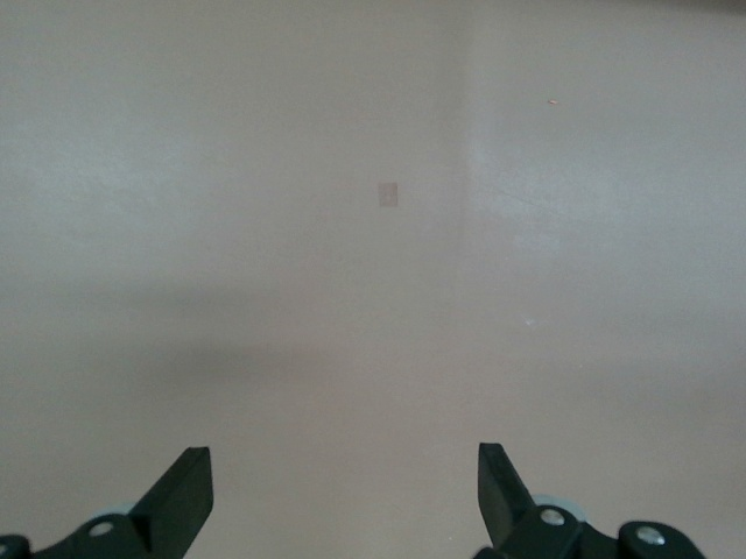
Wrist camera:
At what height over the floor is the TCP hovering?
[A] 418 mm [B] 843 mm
A
